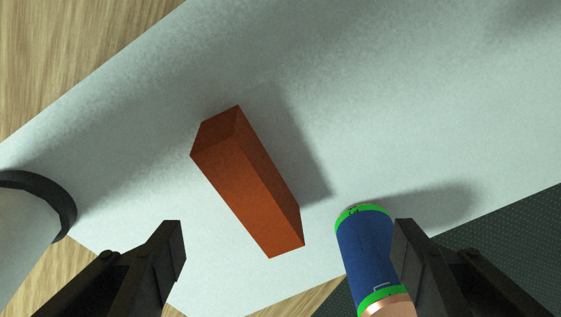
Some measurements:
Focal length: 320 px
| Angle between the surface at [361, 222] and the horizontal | 90° |
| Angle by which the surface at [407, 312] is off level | 0° |
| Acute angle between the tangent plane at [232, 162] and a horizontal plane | 0° |
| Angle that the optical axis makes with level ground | 57° |
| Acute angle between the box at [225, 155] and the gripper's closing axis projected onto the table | 65° |
